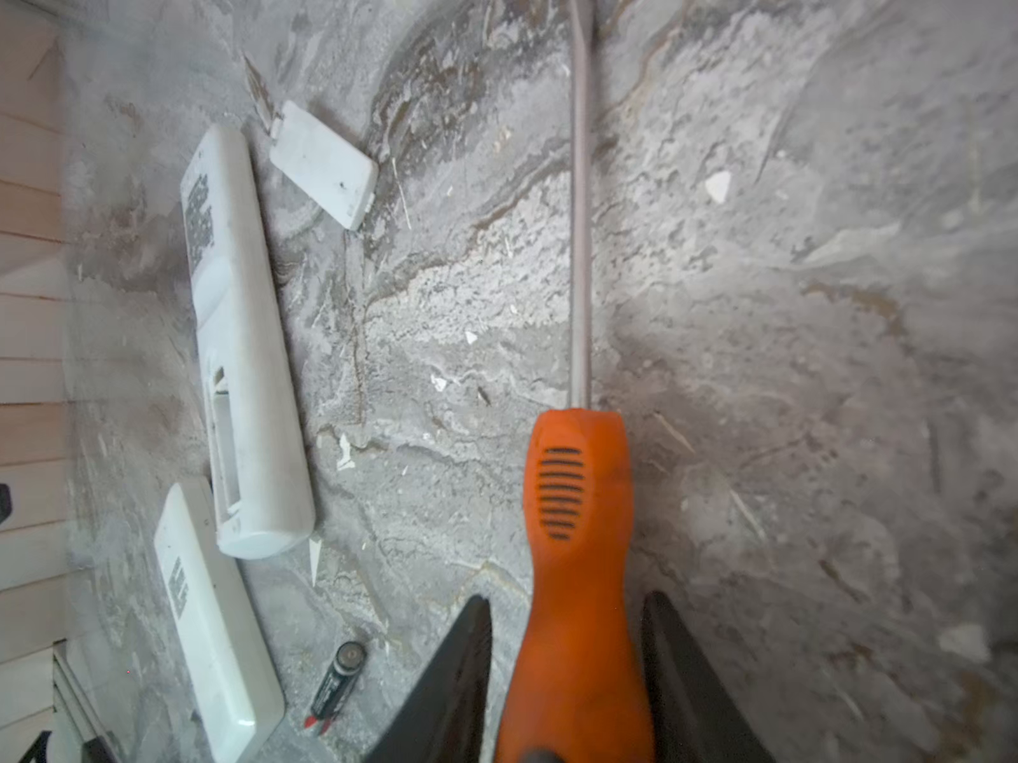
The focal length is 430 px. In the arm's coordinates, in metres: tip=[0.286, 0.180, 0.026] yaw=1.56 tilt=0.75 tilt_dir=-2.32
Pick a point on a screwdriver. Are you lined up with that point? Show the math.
Screwdriver: at (572, 503)
Going straight down, the gripper lands at: (563, 617)
Error right in the picture ≈ 0.010 m
Error up in the picture ≈ 0.028 m
Picture right, in the arm's axes = (cos(yaw), sin(yaw)) = (cos(1.56), sin(1.56)) = (0.011, 1.000)
Picture up, in the arm's axes = (-sin(yaw), cos(yaw)) = (-1.000, 0.011)
Move = error right × picture right + error up × picture up = 0.010 × (0.011, 1.000) + 0.028 × (-1.000, 0.011) = (-0.028, 0.010) m
Goal = tip + move = (0.286, 0.180) + (-0.028, 0.010) = (0.258, 0.190) m
Length of the move = √((-0.028)² + 0.010²) = 0.030 m
Lined up (within 0.02 m)? 0.030 ≥ 0.02, so no
